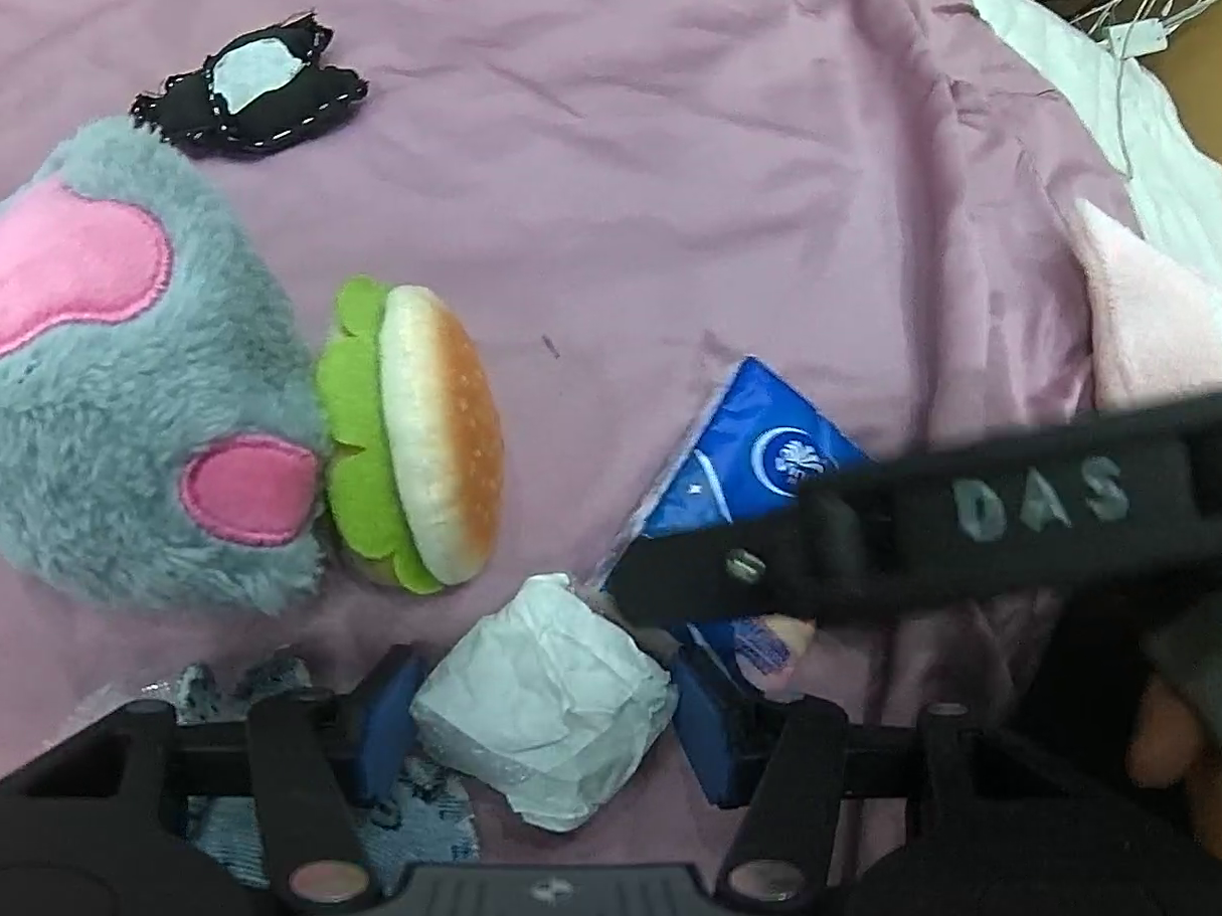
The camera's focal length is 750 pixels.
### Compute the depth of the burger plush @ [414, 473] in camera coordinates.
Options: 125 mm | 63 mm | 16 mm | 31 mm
125 mm

